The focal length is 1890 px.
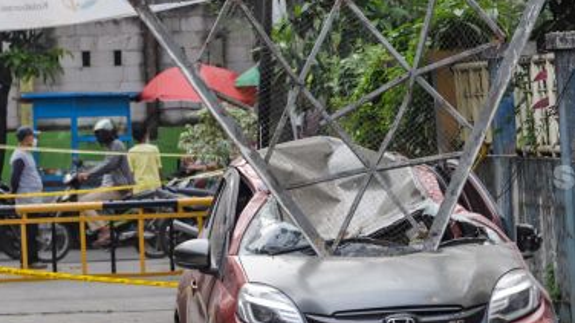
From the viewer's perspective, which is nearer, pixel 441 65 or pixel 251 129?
pixel 441 65

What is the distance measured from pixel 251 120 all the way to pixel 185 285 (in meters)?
16.2

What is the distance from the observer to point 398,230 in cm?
1116

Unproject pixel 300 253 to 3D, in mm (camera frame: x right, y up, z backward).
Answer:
(72, -511, -10527)

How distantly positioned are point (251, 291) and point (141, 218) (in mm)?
12253

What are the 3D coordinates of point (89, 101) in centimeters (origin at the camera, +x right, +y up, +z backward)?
(-342, 103, -3263)

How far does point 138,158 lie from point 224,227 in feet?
47.9

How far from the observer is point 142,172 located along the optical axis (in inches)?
1006

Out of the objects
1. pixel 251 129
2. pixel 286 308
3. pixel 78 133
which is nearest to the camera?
pixel 286 308

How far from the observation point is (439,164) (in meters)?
11.8

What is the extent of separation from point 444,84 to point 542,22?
1.02 metres

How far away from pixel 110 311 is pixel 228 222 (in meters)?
7.88

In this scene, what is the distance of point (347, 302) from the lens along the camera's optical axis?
9.63 metres

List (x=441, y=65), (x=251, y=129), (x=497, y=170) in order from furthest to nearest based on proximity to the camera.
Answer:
(x=251, y=129), (x=497, y=170), (x=441, y=65)

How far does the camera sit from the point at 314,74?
51.9 feet

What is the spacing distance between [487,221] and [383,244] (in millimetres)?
669

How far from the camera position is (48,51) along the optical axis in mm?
33014

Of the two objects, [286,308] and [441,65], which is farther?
[441,65]

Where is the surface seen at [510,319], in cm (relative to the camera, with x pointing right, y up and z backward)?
(115, -82, -978)

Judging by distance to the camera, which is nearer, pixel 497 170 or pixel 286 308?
pixel 286 308

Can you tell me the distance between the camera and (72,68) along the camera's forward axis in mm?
37952

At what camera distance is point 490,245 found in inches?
416

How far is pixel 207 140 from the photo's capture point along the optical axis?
29.4m
